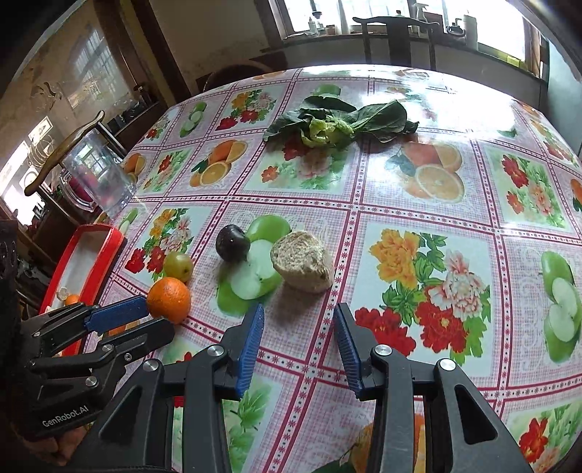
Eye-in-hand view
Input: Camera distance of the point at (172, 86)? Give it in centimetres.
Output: 116.5 cm.
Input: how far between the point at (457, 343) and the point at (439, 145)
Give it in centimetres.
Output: 18.9 cm.
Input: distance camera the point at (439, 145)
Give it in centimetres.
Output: 17.7 cm.
